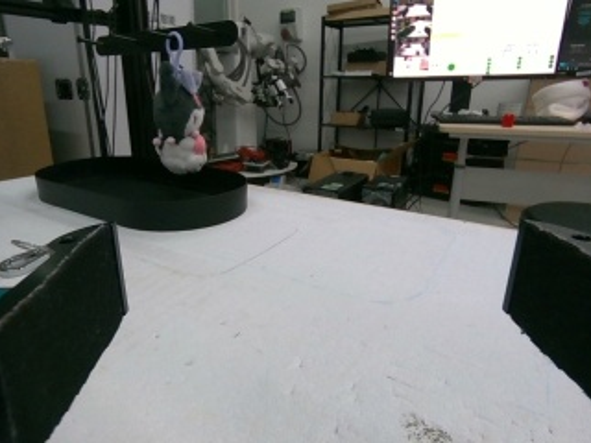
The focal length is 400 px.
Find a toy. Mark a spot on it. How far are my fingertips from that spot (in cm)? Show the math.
Where the fingertips would meet: pixel (303, 244), depth ≈ 11.2 cm
Toy: pixel (180, 143), depth ≈ 47.5 cm
Forward = object depth − fingertip depth = 47.5 − 11.2 = 36.3 cm
Right of the fingertips ≈ -11.7 cm
Down from the fingertips ≈ -9.9 cm
Straight-line distance = √(forward² + right² + down²) = √(36.3² + (-11.7)² + (-9.9)²) = 39.4 cm
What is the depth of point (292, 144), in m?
3.540
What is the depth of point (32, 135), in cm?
177.9
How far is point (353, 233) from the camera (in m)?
0.377
